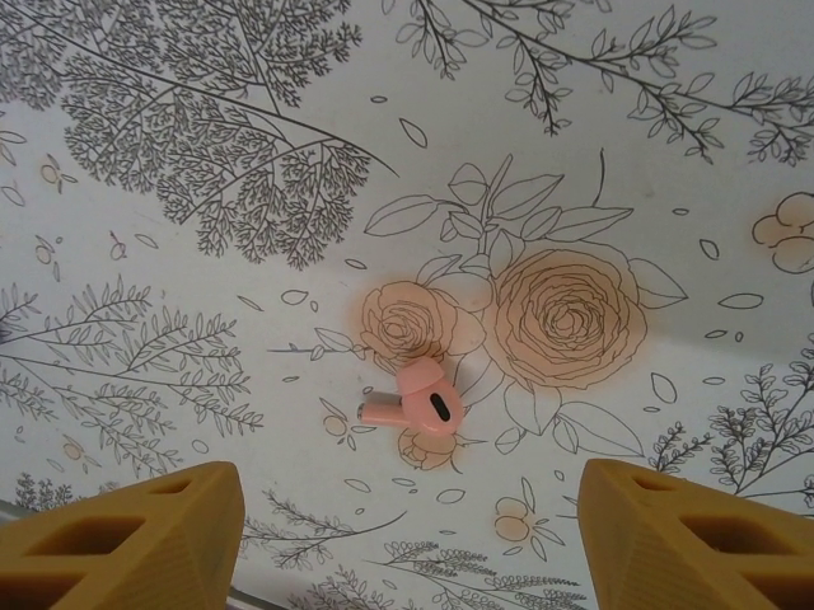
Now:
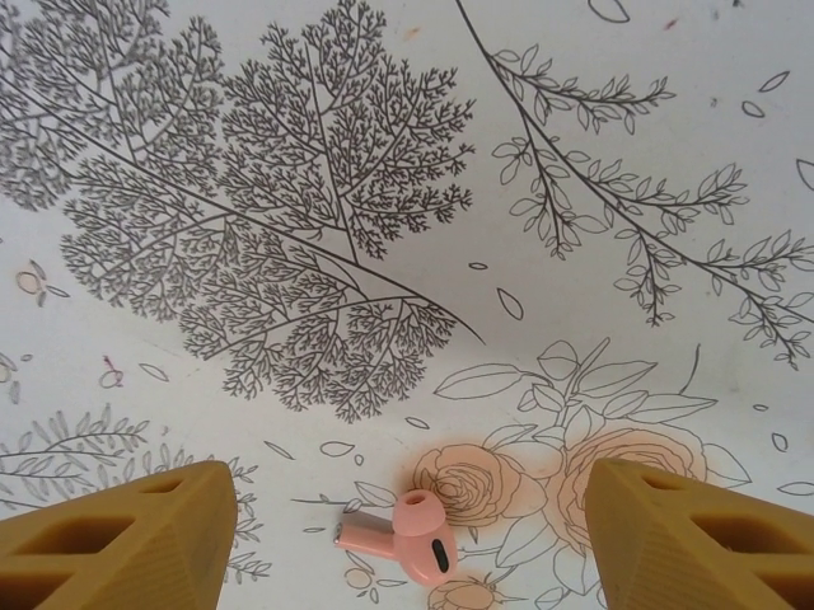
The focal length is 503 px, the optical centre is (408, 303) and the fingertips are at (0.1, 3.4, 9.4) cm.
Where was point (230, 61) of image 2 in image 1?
out of view
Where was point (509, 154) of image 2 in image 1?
out of view
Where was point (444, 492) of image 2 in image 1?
[392, 333]
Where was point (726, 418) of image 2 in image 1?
[647, 228]
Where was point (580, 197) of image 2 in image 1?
[457, 12]
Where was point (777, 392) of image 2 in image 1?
[695, 191]
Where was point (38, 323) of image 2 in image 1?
[61, 208]
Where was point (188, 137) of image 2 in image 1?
[134, 23]
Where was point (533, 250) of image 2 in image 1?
[424, 75]
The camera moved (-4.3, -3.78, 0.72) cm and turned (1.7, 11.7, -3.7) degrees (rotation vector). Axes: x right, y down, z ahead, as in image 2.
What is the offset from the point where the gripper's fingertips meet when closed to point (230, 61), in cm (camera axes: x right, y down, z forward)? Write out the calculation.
Match in image 1: out of view, so can't triangulate
Depth by eye ≈ 9.9 cm
Right of the camera = (x - centre x) · depth / focal length = (230 - 408) · 9.9 / 503 = -3.5 cm
Down from the camera = (y - centre y) · depth / focal length = (61 - 303) · 9.9 / 503 = -4.8 cm
Offset = (right, down, depth) - fingertips = (-3.5, -4.8, 9.9) - (0.1, 3.4, 9.4) = (-3.6, -8.2, 0.5) cm
Would closing now pinch that exact spot? no
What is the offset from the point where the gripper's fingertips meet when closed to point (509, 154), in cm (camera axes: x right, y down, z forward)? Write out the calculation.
Match in image 1: out of view, so can't triangulate
Depth by eye ≈ 10.0 cm
Right of the camera = (x - centre x) · depth / focal length = (509 - 408) · 10.0 / 503 = 2.0 cm
Down from the camera = (y - centre y) · depth / focal length = (154 - 303) · 10.0 / 503 = -3.0 cm
Offset = (right, down, depth) - fingertips = (2.0, -3.0, 10.0) - (0.1, 3.4, 9.4) = (1.9, -6.4, 0.6) cm
Would closing now pinch that exact spot? no
